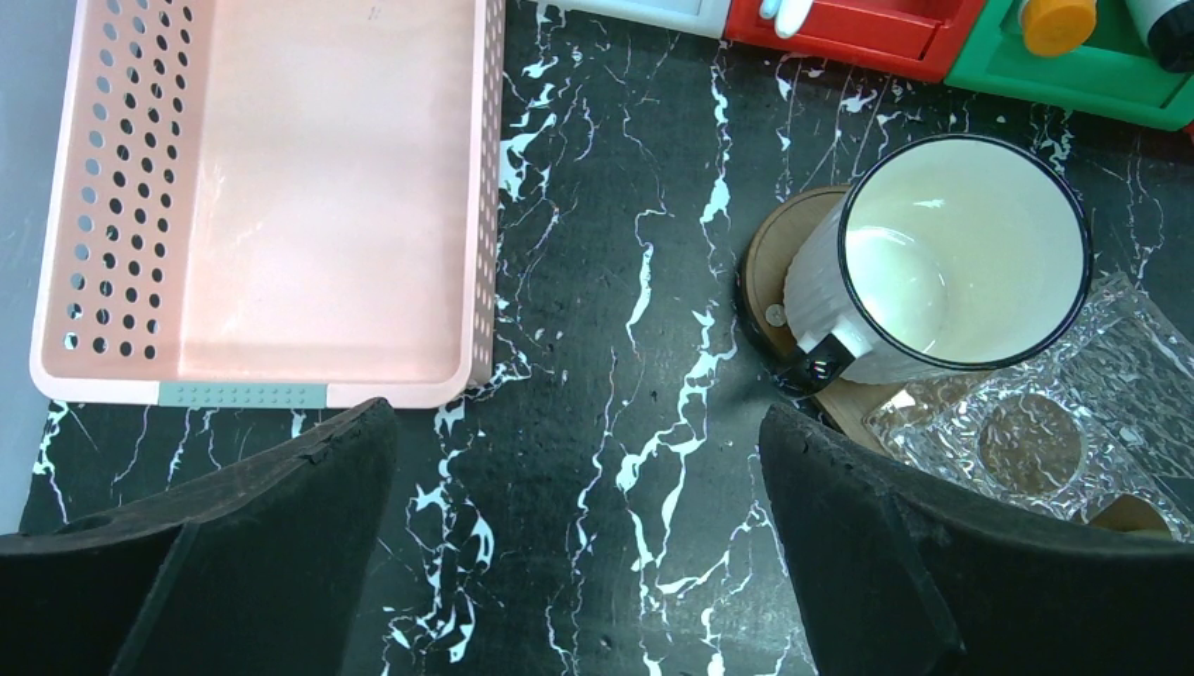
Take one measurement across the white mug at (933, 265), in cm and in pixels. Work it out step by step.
True size ≈ 8.7 cm
Edge pixels: (921, 141), (944, 374)
Apparent size = √((944 − 921)² + (374 − 141)²) = 234 px
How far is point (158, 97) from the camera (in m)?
0.347
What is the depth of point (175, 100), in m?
0.359
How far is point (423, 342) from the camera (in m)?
0.352
